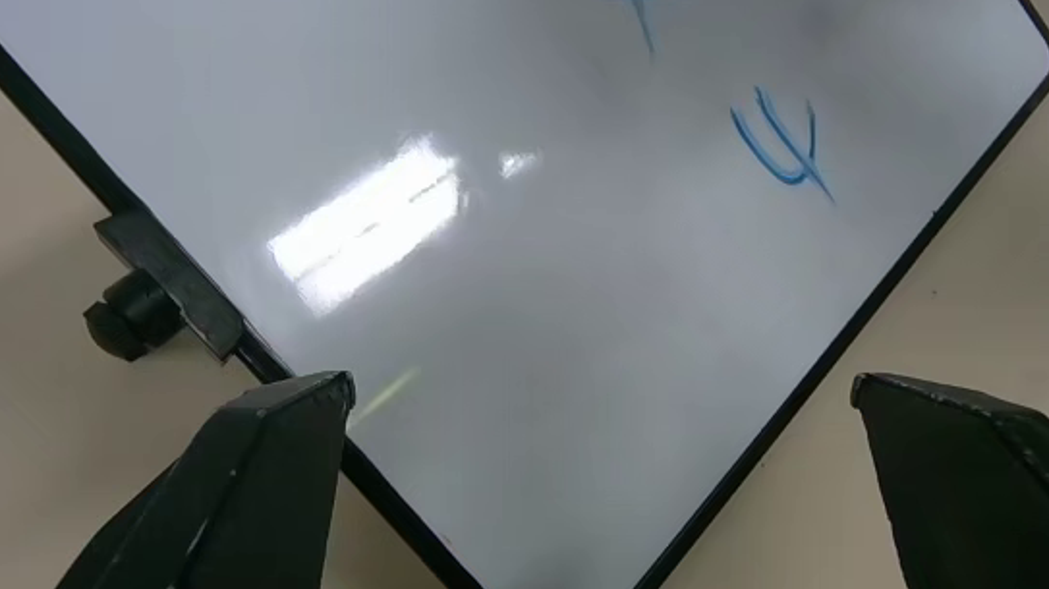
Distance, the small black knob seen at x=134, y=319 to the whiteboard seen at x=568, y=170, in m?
0.10 m
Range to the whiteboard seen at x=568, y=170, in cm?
18 cm
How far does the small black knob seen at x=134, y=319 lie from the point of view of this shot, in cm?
13 cm
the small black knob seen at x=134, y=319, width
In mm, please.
14 mm
